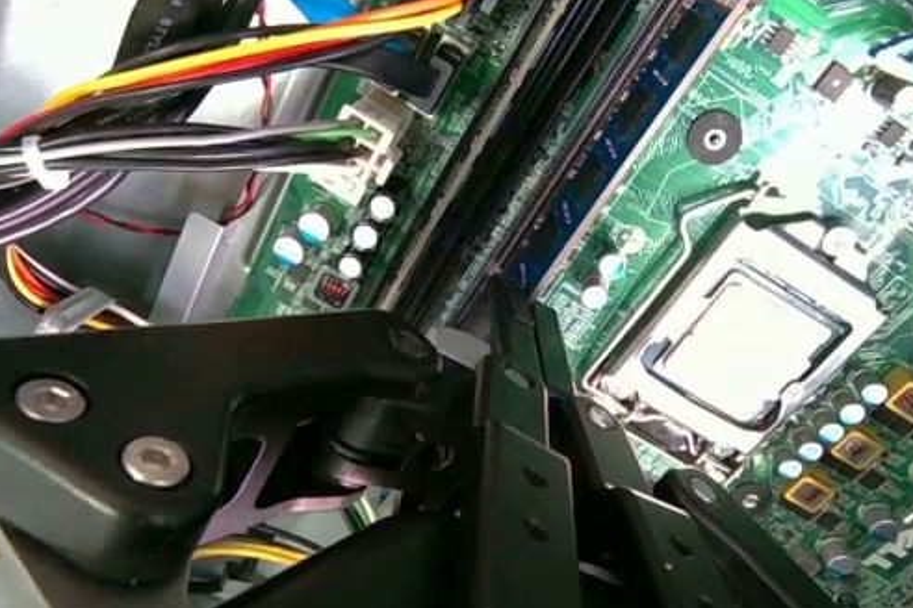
Measured across, the processor socket comes to 5.5 cm.
The processor socket has a depth from the camera of 18.1 cm.
Along the camera's viewing axis, the green printed circuit motherboard at <780, 215> is 17.1 cm out.
